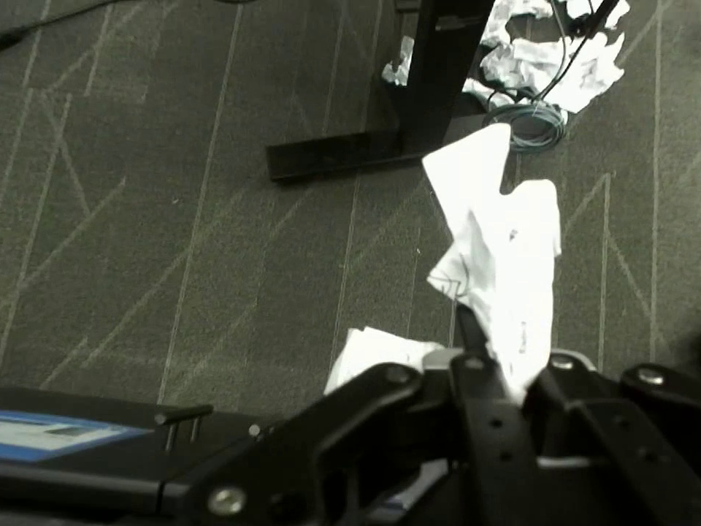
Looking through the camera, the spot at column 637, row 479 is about 8 cm away.
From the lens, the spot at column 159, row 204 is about 112 cm away.
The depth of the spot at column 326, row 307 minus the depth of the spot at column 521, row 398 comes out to 94 cm.
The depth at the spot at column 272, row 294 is 108 cm.
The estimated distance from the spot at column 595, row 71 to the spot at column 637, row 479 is 128 cm.
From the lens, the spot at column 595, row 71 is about 116 cm away.
